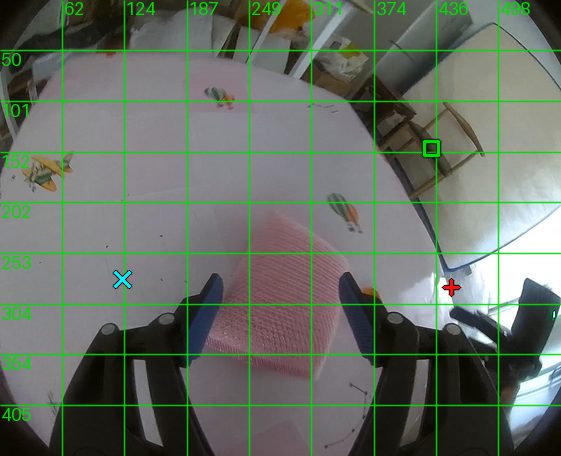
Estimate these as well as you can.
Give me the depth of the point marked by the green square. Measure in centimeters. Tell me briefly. It's roughly 92.9 centimeters from the lens.
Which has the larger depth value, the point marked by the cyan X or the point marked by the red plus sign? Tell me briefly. It would be the point marked by the red plus sign.
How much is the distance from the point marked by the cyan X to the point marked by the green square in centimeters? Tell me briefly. Estimated: 131.6 centimeters.
